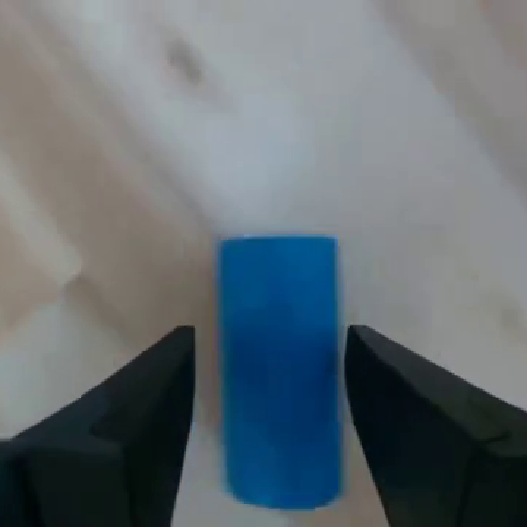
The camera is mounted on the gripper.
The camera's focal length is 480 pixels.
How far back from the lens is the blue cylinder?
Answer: 105 mm
